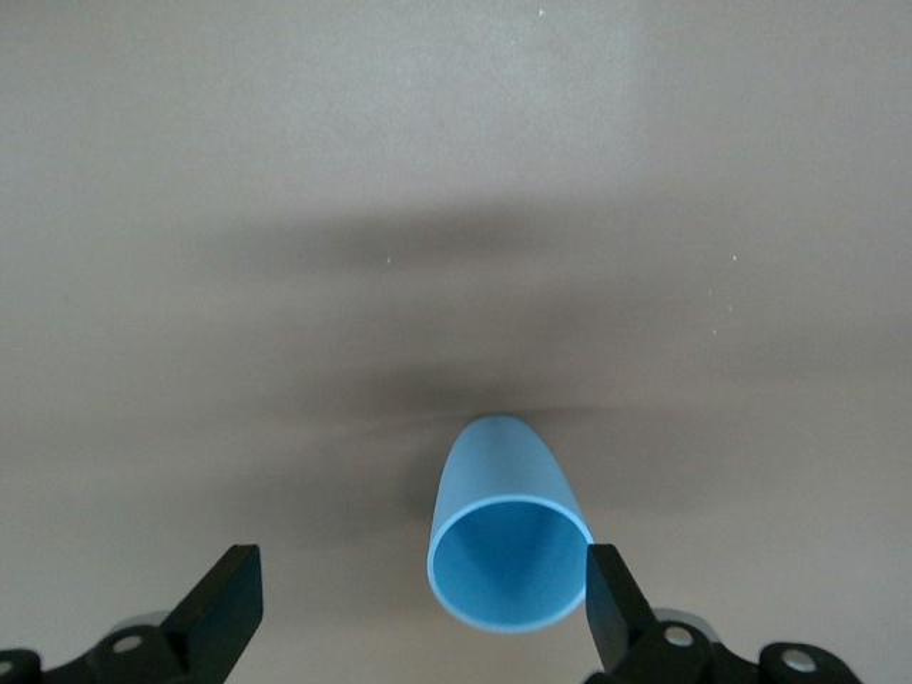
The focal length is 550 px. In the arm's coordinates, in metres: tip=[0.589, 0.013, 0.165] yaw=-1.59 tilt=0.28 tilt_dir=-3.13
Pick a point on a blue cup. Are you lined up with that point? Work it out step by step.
Blue cup: pixel (495, 576)
Where the gripper would land: (438, 353)
Gap right in the image ≈ 0.030 m
Gap up in the image ≈ -0.115 m
Image right, in the arm's axes = (cos(yaw), sin(yaw)) = (cos(-1.59), sin(-1.59)) = (-0.019, -1.000)
Image up, in the arm's axes = (-sin(yaw), cos(yaw)) = (1.000, -0.019)
Move = gap right × image right + gap up × image up = 0.030 × (-0.019, -1.000) + (-0.115) × (1.000, -0.019) = (-0.116, -0.028) m
Target = tip + move = (0.589, 0.013) + (-0.116, -0.028) = (0.473, -0.015) m
Length of the move = √((-0.116)² + (-0.028)²) = 0.119 m
Lined up (within 0.02 m)? 0.119 ≥ 0.02, so no
